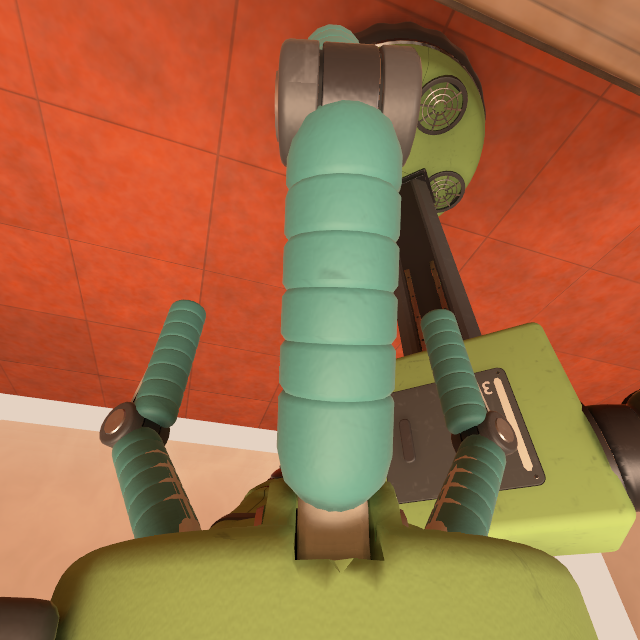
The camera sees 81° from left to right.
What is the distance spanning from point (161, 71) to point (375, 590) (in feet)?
4.540

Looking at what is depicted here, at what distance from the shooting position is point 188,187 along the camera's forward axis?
1.372 metres

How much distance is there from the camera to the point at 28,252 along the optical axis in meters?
1.600

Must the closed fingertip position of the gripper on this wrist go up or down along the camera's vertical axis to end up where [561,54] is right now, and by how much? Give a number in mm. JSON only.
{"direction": "up", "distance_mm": 295}

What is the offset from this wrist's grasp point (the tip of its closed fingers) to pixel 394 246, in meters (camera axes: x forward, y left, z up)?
(-0.088, -0.009, -0.014)

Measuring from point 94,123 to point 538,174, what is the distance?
1.525m

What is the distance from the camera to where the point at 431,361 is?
0.138 metres

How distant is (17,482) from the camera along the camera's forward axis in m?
2.592

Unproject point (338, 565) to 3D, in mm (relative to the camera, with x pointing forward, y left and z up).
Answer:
(35, -2, -23)

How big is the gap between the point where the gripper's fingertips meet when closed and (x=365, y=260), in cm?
9.2

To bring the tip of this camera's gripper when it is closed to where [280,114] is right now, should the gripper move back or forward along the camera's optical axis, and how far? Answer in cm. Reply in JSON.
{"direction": "back", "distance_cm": 8.8}

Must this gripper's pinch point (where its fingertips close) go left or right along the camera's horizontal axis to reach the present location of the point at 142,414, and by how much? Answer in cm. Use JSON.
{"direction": "left", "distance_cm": 5.4}

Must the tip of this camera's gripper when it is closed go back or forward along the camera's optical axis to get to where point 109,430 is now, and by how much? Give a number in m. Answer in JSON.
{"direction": "back", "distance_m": 0.018}

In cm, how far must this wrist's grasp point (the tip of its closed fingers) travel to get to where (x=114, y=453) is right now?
8.7

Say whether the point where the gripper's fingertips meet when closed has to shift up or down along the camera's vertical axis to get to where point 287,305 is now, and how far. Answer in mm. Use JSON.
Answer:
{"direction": "down", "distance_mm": 20}

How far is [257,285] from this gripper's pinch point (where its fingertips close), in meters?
1.652

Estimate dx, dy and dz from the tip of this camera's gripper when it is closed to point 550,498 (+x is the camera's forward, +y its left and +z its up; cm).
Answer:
(21.5, -21.4, -18.8)

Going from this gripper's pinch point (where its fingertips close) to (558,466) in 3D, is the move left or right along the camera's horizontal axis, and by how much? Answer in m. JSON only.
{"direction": "right", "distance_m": 0.229}

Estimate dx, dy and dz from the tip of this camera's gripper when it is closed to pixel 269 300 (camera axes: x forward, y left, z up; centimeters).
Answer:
(169.7, 24.8, 7.4)

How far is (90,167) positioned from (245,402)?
1730mm
